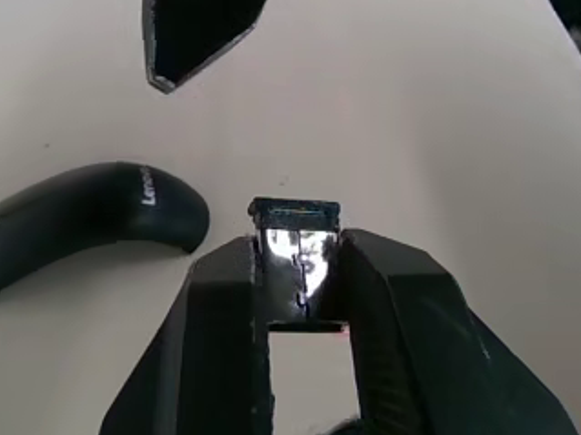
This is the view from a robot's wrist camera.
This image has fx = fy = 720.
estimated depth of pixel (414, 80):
399 millimetres.
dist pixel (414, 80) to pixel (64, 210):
205 millimetres.
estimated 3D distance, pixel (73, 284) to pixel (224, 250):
221 millimetres.
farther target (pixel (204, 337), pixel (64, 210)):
Pixel (64, 210).
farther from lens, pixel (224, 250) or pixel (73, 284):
Pixel (73, 284).
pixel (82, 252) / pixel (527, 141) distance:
217 millimetres.
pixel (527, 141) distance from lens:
354 millimetres.
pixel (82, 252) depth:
314 millimetres.
